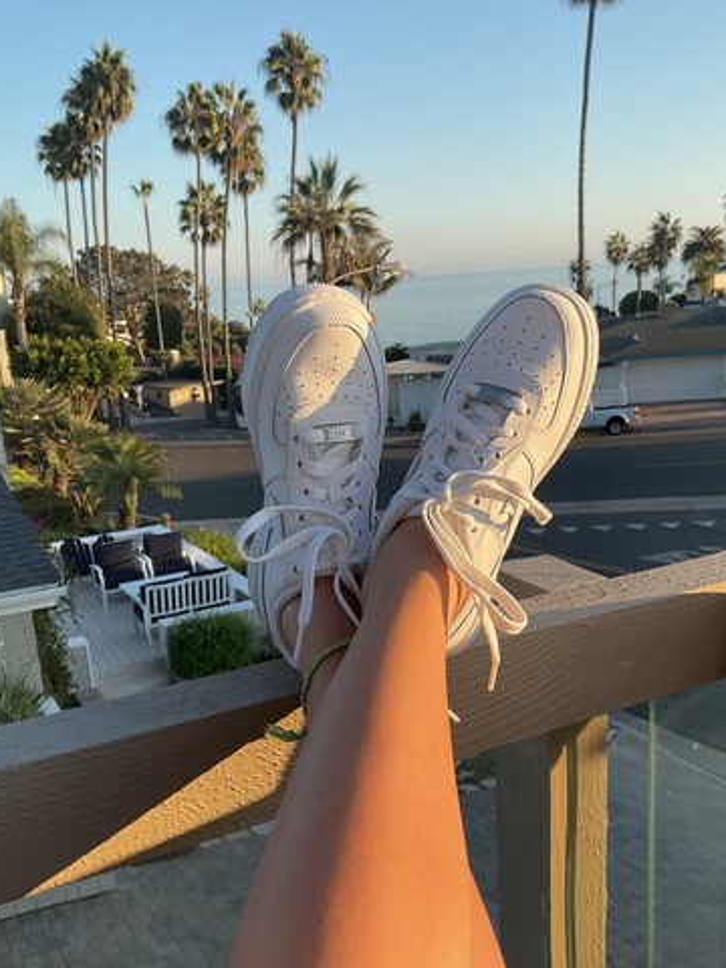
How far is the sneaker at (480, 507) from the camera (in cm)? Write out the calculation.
Edges: (553, 288), (451, 653)
True size parallel to the image plane ~ 26.5 cm
Size in the image = sqrt((553 - 451)**2 + (653 - 288)**2) = 379 px
Focal length ~ 1010 px
Depth = focal length * true size / size in the image = 1010 * 26.5 / 379 = 70.6 cm
